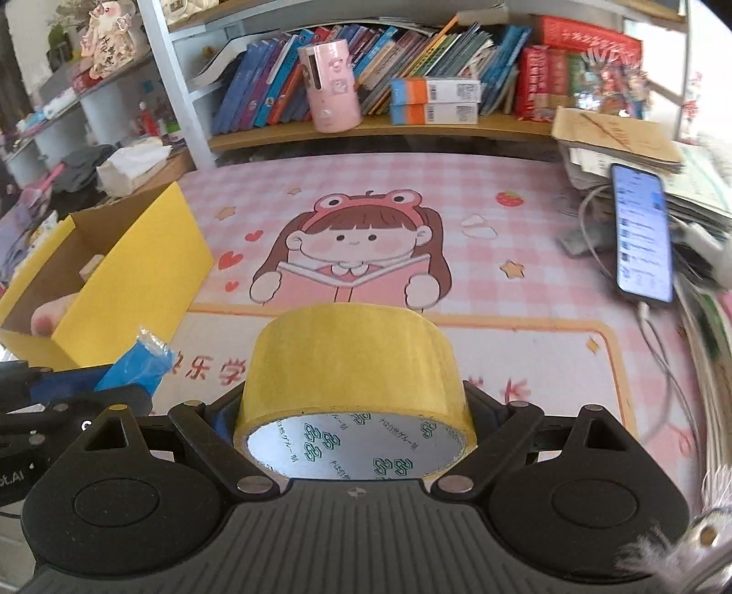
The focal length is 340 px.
If you measured straight from the pink desk mat at pixel (526, 283) to the yellow box at pixel (137, 274) with a ruler, what would you get?
a. 63.8 cm
b. 37.0 cm
c. 21.5 cm
-> b
If you measured straight from the yellow tape roll at pixel (352, 366) to the blue packet at pixel (137, 366) with a ruler, what would you get?
a. 24.8 cm
b. 12.6 cm
-> b
If you measured straight from the spot at (94, 188) to the spot at (81, 404) with a ruler, what would you get?
a. 146.0 cm
b. 86.7 cm
-> b
If you measured straight from the spot at (120, 255) to the spot at (524, 396) with a ruler, what would you get?
a. 22.6 cm
b. 88.2 cm
c. 35.6 cm
d. 56.0 cm
-> c
If you measured straight from the spot at (593, 155) to the spot at (450, 92) with a ruler, what would you get?
a. 17.9 cm
b. 8.4 cm
c. 12.2 cm
d. 26.1 cm
-> d
please estimate depth for the yellow box at pixel (137, 274)
a. 27.2 cm
b. 18.1 cm
-> a
I'd like to know which is nearer the camera: the spot at (450, 92) or the spot at (524, 396).
a. the spot at (524, 396)
b. the spot at (450, 92)
-> a
